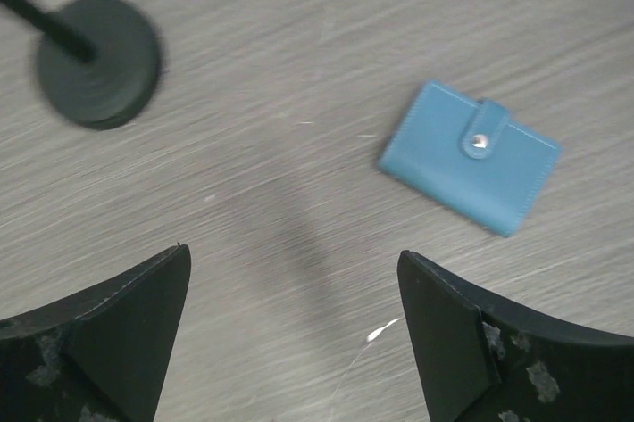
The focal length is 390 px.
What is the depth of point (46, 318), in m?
0.081
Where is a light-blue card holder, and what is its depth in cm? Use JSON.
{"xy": [462, 153], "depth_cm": 27.0}
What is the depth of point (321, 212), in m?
0.297
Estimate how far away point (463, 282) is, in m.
0.109
